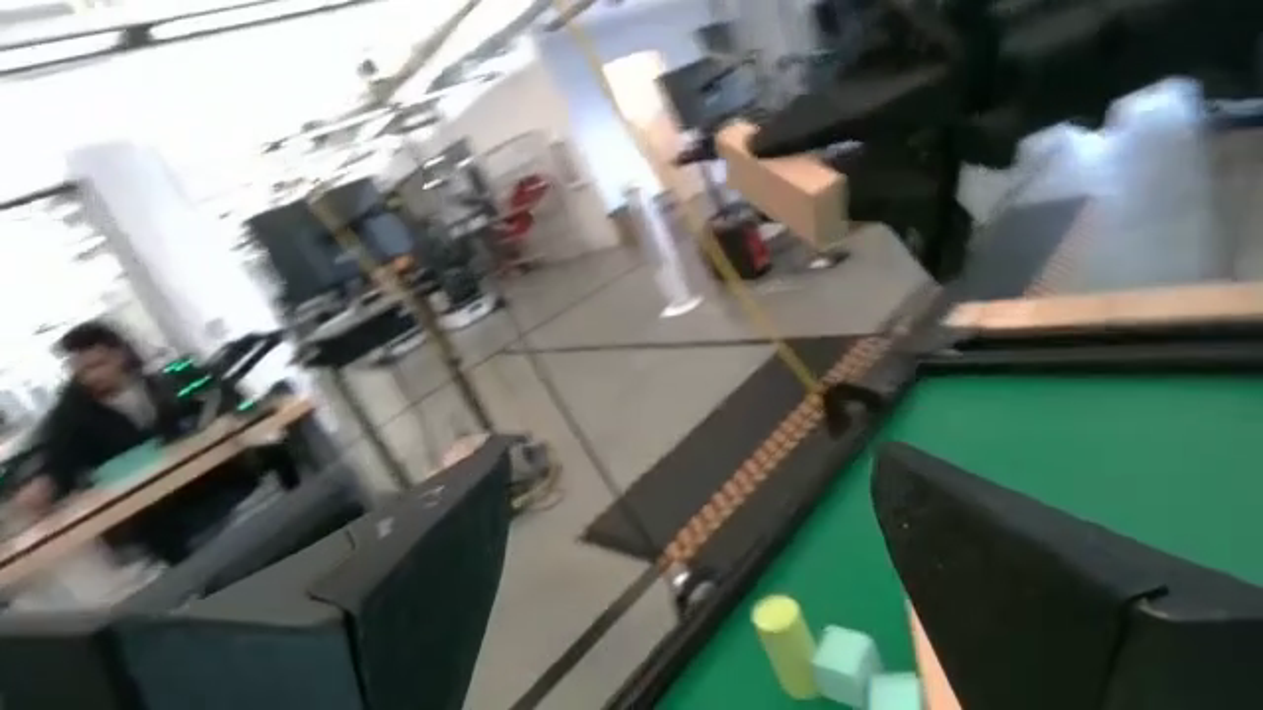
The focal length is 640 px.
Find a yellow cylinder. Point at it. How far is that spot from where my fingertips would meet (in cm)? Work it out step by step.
Where the fingertips would meet: pixel (695, 473), depth ≈ 11.0 cm
Yellow cylinder: pixel (782, 630), depth ≈ 37.9 cm
Ahead = object depth − fingertip depth = 37.9 − 11.0 = 26.9 cm
Right of the fingertips ≈ 7.7 cm
Down from the fingertips ≈ 14.1 cm
Distance = √(ahead² + right² + down²) = √(26.9² + 7.7² + 14.1²) = 31.3 cm
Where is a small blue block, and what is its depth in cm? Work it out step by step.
Pixel: (843, 661)
Opposite edges: (816, 655), (871, 675)
Span in pixels = √((871 − 816)² + (675 − 655)²) = 59 px
Physical span ≈ 3.3 cm
Distance from the camera = focal length × physical span ÷ span in pixels = 640 × 3.3 ÷ 59 = 35.8 cm
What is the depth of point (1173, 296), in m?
0.619
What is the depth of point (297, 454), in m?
2.639
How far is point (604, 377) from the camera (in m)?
3.922
